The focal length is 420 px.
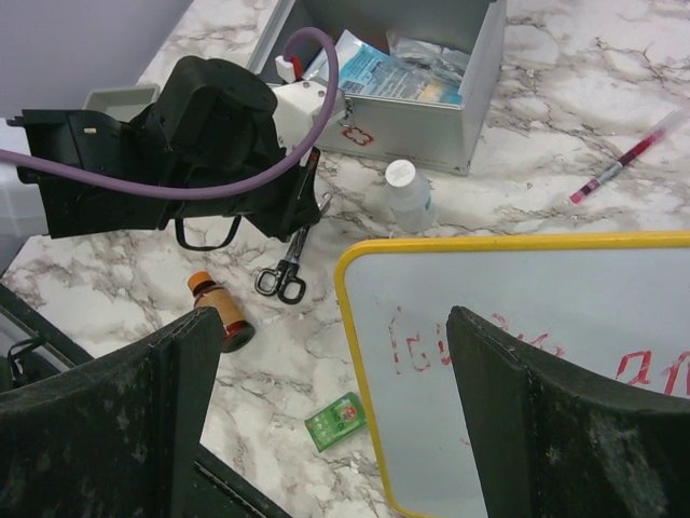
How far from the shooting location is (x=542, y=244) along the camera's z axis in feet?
0.649

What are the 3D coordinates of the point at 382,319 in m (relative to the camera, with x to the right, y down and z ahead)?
(0.020, 0.034, 0.248)

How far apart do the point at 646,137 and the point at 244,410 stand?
521mm

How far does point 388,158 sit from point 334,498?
1.227 ft

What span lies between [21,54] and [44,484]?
760 mm

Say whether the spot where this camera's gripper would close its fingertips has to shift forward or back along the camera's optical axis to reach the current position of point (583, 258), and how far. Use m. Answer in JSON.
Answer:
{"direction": "forward", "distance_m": 0.047}

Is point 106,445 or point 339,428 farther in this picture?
point 339,428

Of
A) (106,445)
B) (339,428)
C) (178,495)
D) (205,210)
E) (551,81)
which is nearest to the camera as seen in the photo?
(106,445)

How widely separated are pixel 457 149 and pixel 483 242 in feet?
0.853

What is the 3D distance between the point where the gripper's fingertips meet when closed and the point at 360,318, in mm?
103

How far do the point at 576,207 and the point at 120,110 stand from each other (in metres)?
0.691

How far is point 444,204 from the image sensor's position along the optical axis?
47.8cm

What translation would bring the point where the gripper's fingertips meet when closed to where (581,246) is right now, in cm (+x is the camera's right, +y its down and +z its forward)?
(11.3, -2.7, 4.4)

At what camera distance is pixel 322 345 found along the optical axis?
46.5 cm

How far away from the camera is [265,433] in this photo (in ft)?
1.483

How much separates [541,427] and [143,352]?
0.086 meters

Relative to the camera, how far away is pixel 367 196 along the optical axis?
1.673 feet

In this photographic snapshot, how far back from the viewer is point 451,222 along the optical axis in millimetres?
469

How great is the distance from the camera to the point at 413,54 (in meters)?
0.495

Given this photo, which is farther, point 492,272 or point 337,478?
point 337,478

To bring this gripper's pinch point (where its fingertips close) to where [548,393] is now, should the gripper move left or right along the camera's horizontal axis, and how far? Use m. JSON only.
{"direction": "right", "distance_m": 0.041}

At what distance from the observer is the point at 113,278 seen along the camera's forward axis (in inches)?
22.92

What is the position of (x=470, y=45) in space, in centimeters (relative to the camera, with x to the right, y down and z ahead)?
(14.6, -25.7, 49.9)

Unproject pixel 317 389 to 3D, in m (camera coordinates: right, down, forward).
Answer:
(-0.033, 0.136, 0.452)

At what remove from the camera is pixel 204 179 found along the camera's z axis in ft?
1.074

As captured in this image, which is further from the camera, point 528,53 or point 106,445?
point 528,53

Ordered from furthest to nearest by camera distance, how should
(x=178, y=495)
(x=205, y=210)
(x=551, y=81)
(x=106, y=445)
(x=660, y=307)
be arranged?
(x=551, y=81) → (x=205, y=210) → (x=660, y=307) → (x=178, y=495) → (x=106, y=445)
